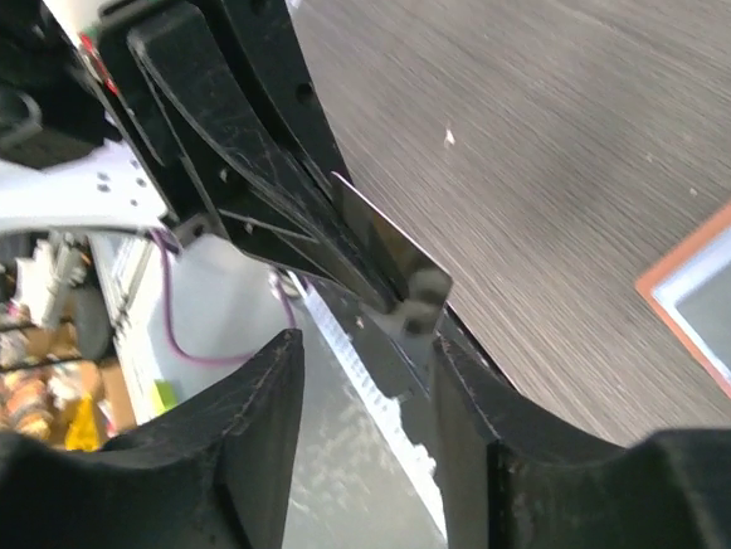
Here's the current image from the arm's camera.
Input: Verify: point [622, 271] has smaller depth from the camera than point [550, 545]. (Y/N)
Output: N
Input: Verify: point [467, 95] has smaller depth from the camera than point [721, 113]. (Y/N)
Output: N
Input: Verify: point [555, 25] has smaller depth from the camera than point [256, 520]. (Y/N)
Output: N
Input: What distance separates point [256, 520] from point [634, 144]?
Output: 338 millimetres
